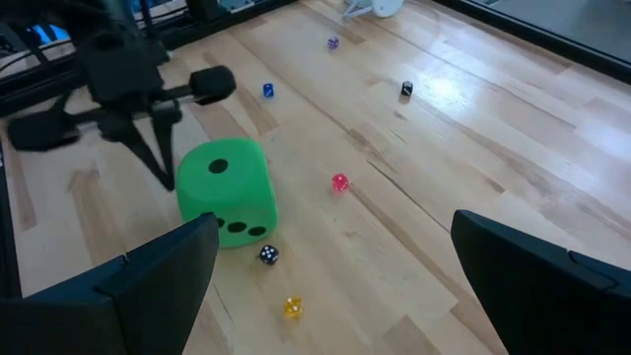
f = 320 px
Prompt: By what amount is the point at <461, 92> deeper than the point at <148, 178>?
Response: Roughly 5.9 centimetres

Prompt: By what amount is the point at <385, 35> deeper than the point at <448, 303>?
Response: Roughly 26.7 centimetres

Prompt: By what amount is the point at <358, 59> deeper than the point at <134, 296>?
Response: Roughly 44.2 centimetres

Prompt: depth from camera for the point at <375, 19>
Response: Roughly 57.7 centimetres

Prompt: Straight-line distance, the point at <148, 178> to the point at <358, 59>?
Response: Roughly 34.8 centimetres

